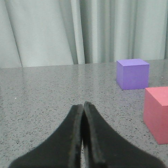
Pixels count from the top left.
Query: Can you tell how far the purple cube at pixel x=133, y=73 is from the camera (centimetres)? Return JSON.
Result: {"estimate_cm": 39.5}
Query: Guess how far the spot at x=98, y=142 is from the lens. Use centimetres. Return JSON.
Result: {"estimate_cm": 7.1}
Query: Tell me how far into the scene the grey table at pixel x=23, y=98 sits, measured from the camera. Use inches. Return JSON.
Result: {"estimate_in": 15.6}
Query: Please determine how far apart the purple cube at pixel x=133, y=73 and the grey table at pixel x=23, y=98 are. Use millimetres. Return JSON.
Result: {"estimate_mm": 259}
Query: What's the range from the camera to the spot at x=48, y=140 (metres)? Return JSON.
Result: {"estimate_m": 0.074}
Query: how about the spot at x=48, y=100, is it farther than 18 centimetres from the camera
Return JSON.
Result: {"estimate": true}
